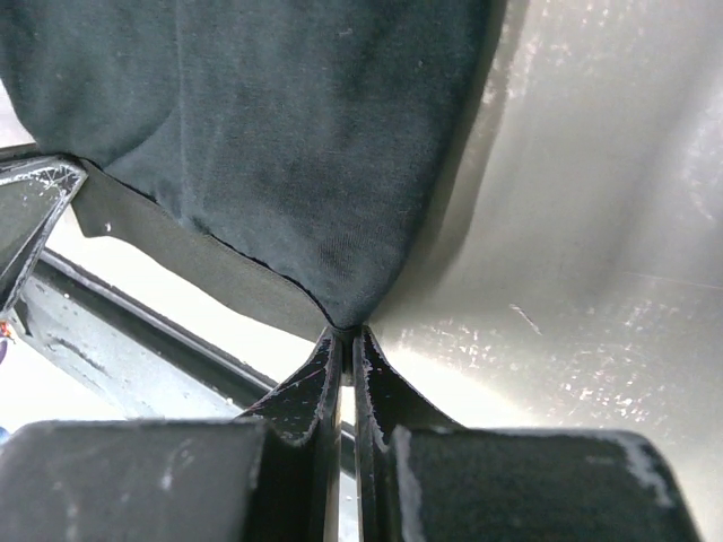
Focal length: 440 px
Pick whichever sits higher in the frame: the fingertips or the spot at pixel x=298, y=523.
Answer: In the frame, the fingertips appear higher than the spot at pixel x=298, y=523.
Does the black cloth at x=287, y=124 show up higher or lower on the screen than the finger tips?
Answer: In the image, the black cloth at x=287, y=124 appears higher than the finger tips.
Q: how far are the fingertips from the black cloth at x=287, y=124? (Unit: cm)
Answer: The gap is 7.0 cm.
